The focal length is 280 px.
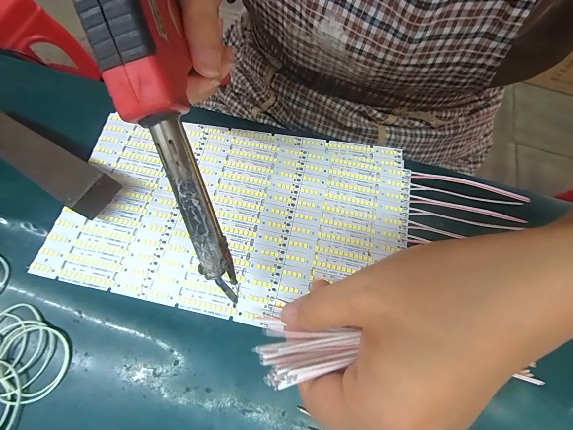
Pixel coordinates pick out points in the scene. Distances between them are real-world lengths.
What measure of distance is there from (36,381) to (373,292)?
0.795 ft

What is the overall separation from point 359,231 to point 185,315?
147mm

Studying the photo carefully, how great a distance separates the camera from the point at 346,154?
0.234 meters

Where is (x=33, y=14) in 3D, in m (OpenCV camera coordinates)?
(-0.698, -0.555, 0.763)

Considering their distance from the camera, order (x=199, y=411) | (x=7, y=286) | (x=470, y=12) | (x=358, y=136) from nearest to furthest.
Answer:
(x=470, y=12), (x=199, y=411), (x=7, y=286), (x=358, y=136)

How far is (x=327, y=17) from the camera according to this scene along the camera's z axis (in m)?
0.197

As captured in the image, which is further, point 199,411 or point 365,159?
point 365,159

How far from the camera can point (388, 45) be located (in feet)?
0.633

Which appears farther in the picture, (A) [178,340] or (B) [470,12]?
(A) [178,340]

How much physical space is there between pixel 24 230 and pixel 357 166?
0.285 m

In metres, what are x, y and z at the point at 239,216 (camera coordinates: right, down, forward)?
(-0.036, 0.001, 0.211)

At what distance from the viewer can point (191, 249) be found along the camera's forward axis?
0.200m

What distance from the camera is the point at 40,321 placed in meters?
0.206

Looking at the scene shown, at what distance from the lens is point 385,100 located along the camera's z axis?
291 millimetres

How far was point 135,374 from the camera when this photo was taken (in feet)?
0.648

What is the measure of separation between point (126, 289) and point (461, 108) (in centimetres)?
37.1

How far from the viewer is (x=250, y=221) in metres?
0.210

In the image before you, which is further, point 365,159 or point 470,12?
point 365,159

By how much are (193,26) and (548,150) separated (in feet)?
4.857

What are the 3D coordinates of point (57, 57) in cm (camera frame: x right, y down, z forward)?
(-111.5, -76.6, 134.9)

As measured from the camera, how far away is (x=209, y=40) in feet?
0.534

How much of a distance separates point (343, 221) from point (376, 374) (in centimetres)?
11.8

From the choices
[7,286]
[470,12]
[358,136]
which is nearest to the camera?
[470,12]
